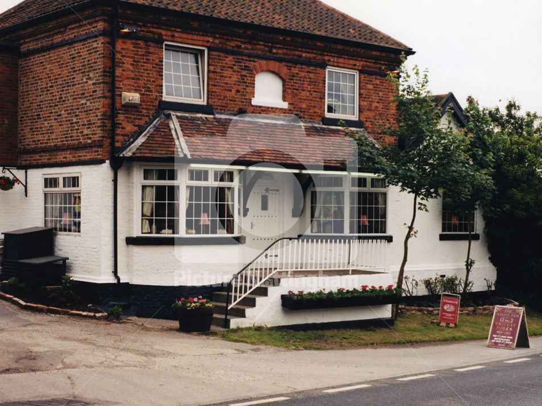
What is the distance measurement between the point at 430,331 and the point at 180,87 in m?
8.39

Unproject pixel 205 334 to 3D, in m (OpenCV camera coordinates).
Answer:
(-1.32, 2.65, 14.83)

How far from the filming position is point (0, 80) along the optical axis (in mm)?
18658

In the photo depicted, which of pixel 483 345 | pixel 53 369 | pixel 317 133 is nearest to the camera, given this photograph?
pixel 53 369

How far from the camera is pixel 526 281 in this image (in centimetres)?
2214

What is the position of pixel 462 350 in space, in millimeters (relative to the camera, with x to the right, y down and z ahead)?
(4026, 3115, 15511)

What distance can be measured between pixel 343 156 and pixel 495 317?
540 cm

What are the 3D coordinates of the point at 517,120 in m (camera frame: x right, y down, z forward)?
(7.69, -2.59, 22.96)

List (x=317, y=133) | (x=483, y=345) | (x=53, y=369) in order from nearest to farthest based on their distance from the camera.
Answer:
(x=53, y=369) < (x=483, y=345) < (x=317, y=133)

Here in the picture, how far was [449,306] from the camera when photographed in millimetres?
18280

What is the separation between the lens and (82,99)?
1689 cm

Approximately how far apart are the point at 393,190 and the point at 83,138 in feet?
28.3

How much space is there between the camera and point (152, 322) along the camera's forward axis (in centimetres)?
1584

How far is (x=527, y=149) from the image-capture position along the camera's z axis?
21425 millimetres

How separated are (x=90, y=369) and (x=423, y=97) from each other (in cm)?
1048

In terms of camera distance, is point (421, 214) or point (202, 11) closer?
point (202, 11)

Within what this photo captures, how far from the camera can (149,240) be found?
16.3 m

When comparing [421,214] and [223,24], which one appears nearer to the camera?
[223,24]

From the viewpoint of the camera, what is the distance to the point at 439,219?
857 inches

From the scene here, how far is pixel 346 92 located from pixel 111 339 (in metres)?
10.2

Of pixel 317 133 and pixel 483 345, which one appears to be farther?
pixel 317 133

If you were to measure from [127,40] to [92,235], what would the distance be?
449cm

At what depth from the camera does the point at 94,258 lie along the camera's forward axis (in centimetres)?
1654
